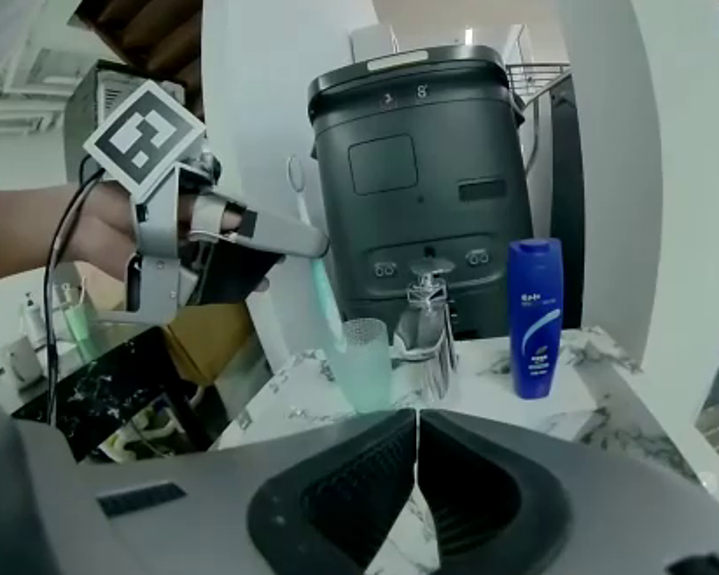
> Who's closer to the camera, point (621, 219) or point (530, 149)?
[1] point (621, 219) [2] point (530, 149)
1
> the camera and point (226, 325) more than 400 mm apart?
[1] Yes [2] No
1
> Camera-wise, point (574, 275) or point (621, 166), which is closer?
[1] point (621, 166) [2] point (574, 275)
1
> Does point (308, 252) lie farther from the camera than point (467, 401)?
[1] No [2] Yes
1
